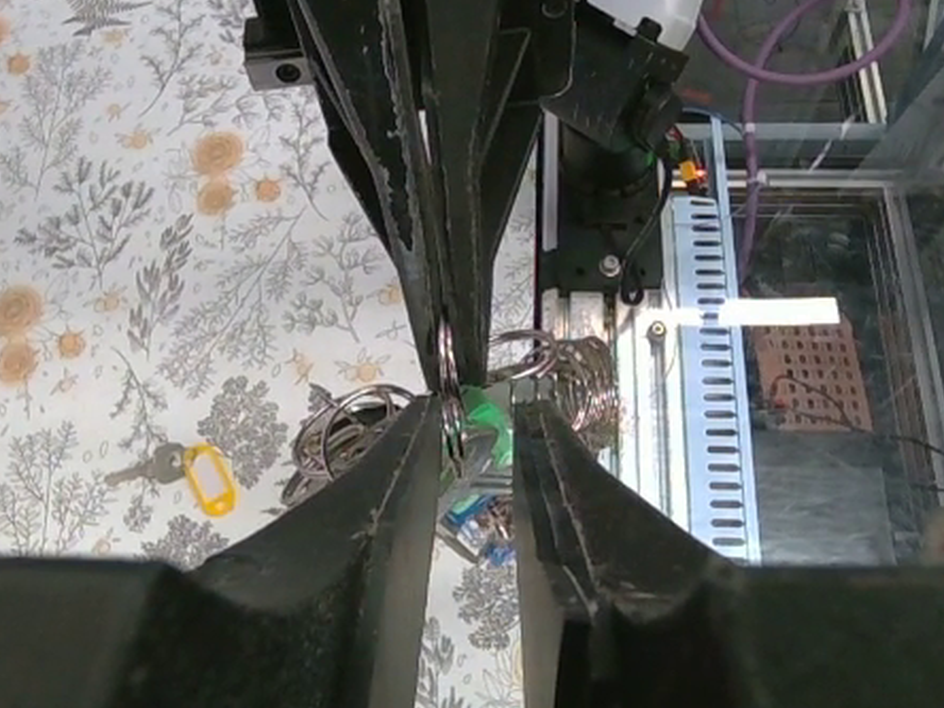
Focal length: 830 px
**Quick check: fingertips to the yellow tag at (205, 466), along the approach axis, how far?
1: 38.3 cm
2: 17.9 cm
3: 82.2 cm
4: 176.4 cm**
2

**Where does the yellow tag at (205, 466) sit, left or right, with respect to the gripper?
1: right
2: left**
2

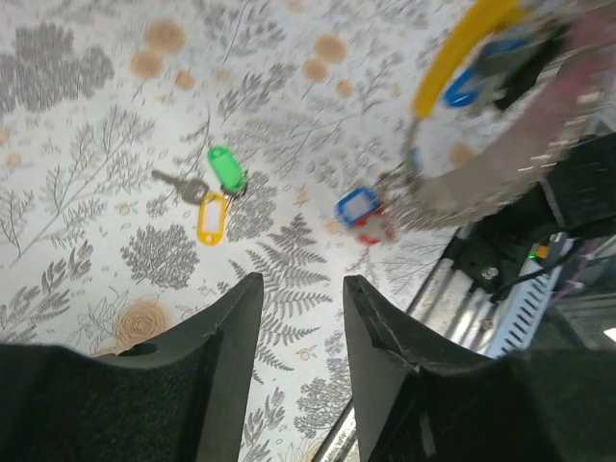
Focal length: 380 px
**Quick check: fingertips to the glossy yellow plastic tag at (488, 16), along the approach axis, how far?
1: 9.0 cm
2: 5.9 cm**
1

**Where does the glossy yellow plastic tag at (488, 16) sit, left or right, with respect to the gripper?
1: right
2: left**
1

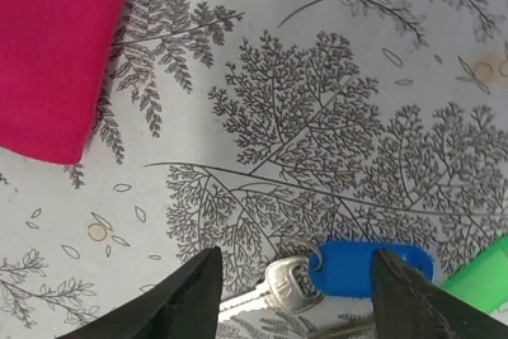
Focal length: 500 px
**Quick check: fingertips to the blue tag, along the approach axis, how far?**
1.7 cm

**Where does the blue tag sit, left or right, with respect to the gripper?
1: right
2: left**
1

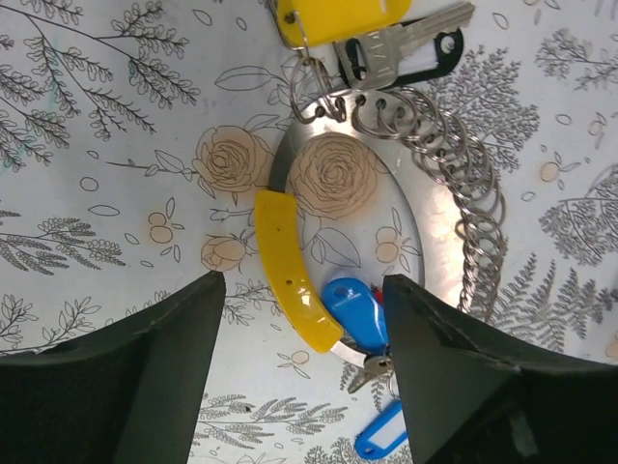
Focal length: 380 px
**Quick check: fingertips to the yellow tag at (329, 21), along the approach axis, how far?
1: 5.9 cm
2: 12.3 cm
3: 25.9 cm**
1

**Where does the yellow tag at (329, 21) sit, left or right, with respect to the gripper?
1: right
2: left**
1

